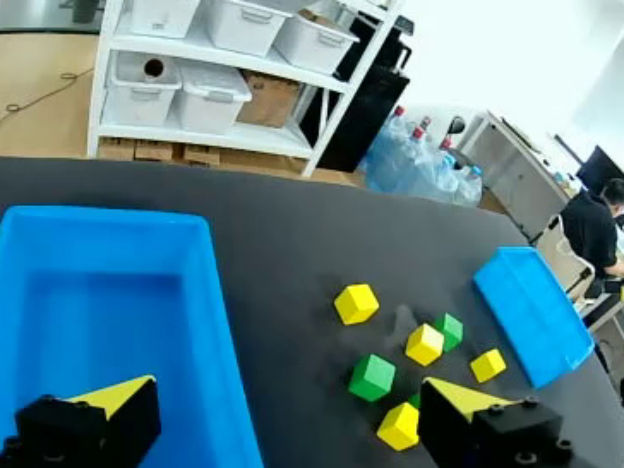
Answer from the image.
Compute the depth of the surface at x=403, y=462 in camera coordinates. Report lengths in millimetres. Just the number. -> 283
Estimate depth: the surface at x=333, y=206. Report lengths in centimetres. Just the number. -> 51.5
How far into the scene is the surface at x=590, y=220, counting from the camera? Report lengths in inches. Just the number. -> 51.1
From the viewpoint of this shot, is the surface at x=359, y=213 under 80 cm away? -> yes
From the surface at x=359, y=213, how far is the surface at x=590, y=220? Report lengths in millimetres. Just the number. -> 1437
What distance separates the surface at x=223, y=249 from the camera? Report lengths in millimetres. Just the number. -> 368
